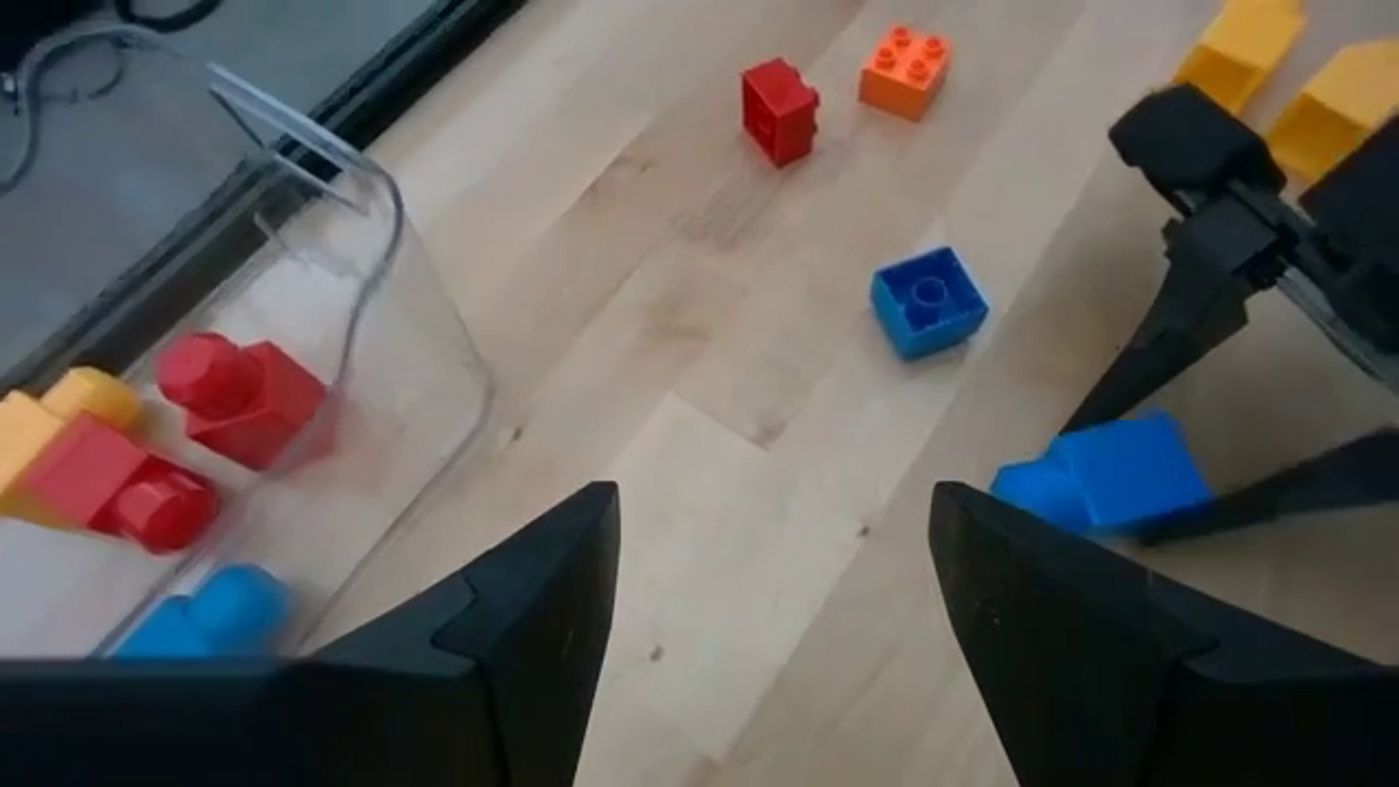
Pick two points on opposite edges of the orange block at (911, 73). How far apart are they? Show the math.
Actual size ≈ 3.4 cm
Endpoints: (871, 58), (941, 84)
Apparent size = √((941 - 871)² + (84 - 58)²) = 75 px
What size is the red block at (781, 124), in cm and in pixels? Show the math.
Actual size ≈ 4.4 cm
Endpoints: (781, 60), (781, 165)
Apparent size = 165 - 60 = 105 px
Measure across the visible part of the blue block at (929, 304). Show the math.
Actual size ≈ 3.6 cm
Endpoints: (908, 261), (950, 345)
Apparent size = √((950 - 908)² + (345 - 261)²) = 94 px
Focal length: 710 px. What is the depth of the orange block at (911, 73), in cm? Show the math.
Distance = focal length · actual size / apparent size = 710 · 3.4 / 75 = 32.2 cm
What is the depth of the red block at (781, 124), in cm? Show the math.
Distance = focal length · actual size / apparent size = 710 · 4.4 / 105 = 29.8 cm
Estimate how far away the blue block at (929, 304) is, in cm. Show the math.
Distance = focal length · actual size / apparent size = 710 · 3.6 / 94 = 27.2 cm
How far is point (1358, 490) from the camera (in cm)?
18.9
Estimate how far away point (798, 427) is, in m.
0.272
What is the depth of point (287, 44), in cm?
36.5
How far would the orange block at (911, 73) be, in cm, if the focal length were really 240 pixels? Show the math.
Distance = focal length · actual size / apparent size = 240 · 3.4 / 75 = 10.9 cm
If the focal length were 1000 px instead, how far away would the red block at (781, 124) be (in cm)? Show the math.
Distance = focal length · actual size / apparent size = 1000 · 4.4 / 105 = 41.9 cm
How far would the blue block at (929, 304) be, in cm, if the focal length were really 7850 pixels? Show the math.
Distance = focal length · actual size / apparent size = 7850 · 3.6 / 94 = 300.6 cm
